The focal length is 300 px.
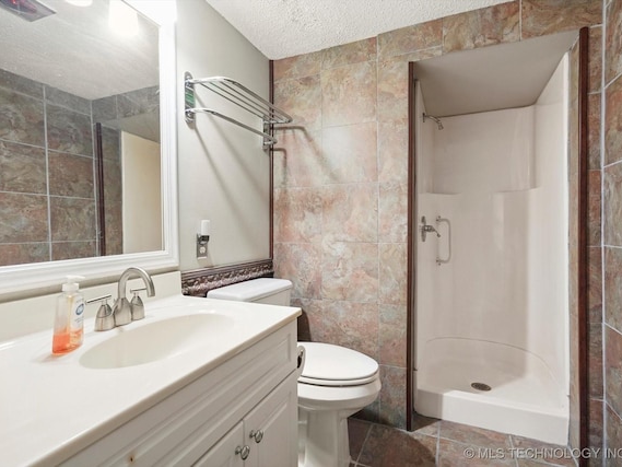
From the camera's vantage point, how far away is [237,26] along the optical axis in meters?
1.60

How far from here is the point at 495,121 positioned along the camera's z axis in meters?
2.35

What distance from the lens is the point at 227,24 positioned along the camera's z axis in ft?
5.14

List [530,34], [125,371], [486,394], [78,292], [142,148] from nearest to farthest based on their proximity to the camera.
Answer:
[125,371]
[78,292]
[142,148]
[530,34]
[486,394]

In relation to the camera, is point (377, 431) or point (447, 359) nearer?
point (377, 431)

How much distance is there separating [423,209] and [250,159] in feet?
4.09

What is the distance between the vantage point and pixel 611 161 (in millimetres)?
1240

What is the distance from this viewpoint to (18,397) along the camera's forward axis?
506mm

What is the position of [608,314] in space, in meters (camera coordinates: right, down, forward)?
(1.26, 0.34, 1.28)

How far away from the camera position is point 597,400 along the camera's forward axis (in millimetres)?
1326

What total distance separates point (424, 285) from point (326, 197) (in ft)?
3.18

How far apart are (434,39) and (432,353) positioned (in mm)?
2036

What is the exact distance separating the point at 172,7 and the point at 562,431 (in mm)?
2607

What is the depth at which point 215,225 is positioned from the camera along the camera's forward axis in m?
1.49

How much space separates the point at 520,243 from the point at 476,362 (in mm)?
955

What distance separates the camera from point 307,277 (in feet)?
6.06

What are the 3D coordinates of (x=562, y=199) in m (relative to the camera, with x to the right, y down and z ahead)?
(1.34, -0.18, 1.61)

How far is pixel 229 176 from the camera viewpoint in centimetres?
157

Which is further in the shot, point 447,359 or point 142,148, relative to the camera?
point 447,359

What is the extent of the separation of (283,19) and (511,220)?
2084 mm

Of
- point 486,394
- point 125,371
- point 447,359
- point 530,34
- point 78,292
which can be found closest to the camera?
point 125,371

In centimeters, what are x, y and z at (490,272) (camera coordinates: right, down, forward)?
(141, 31, 238)

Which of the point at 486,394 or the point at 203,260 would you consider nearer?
the point at 203,260
